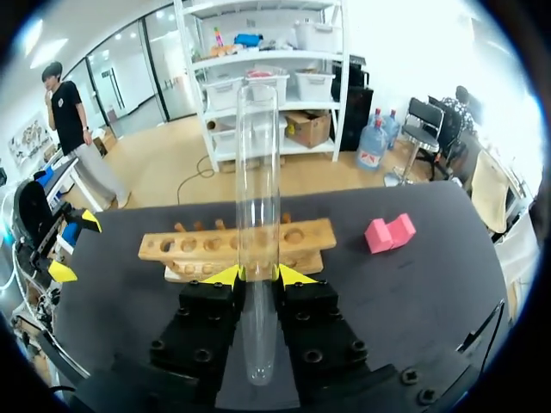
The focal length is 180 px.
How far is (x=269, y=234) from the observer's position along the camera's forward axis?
0.094 meters

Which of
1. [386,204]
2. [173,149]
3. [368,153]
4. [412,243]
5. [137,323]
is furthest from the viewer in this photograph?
[173,149]

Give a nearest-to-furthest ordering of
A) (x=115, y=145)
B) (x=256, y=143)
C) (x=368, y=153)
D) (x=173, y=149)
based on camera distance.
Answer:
(x=256, y=143), (x=368, y=153), (x=173, y=149), (x=115, y=145)

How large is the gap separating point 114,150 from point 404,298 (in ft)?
13.377

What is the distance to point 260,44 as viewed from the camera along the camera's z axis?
103.0 centimetres

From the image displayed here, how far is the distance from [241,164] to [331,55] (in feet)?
4.571

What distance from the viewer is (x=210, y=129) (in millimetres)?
1314

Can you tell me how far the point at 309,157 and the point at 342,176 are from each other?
39.1 cm

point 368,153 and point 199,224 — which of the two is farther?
point 368,153

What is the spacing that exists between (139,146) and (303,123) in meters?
2.612

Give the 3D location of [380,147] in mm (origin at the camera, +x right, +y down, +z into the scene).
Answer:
(1019, -459, 1305)

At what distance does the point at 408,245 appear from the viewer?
0.247 m

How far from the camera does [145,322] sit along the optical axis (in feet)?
0.623

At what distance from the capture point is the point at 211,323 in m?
0.060

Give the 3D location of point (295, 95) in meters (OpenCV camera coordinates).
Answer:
(0.264, -0.878, 1.325)

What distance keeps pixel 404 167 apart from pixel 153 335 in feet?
7.361

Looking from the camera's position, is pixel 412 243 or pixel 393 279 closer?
pixel 393 279

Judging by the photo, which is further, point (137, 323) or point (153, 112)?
point (153, 112)

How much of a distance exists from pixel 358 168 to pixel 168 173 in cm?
195.5

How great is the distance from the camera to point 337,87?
124.8 centimetres

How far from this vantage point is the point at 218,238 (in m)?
0.201

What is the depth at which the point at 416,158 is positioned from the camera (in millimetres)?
1624

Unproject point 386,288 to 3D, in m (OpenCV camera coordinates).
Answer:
(0.186, 0.136, 0.207)
